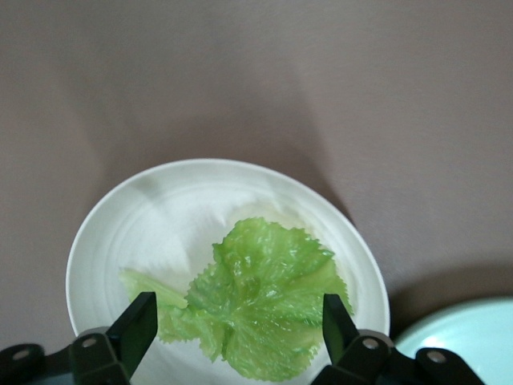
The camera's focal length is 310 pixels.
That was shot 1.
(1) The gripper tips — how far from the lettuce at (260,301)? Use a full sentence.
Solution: Right now, the lettuce at (260,301) is 5.5 centimeters from the gripper tips.
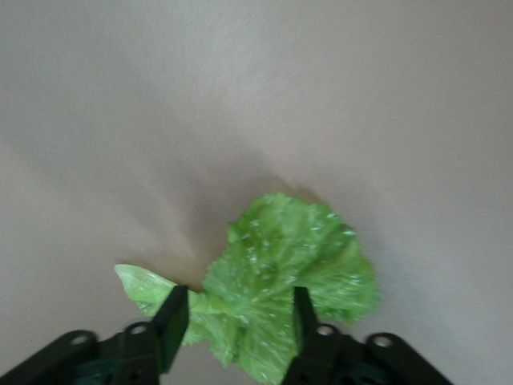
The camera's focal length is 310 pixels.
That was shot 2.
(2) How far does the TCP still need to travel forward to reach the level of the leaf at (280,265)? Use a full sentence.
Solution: The approach-axis offset between the TCP and the leaf at (280,265) is 3.4 centimeters.
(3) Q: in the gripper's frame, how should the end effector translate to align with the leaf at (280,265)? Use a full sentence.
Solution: Depth aside, aligning with the leaf at (280,265) needs a move of 2.4 centimeters right and 1.5 centimeters up.
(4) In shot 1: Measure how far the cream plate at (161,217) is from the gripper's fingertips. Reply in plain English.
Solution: Distance from the fingertips to the cream plate at (161,217): 9.3 centimeters.
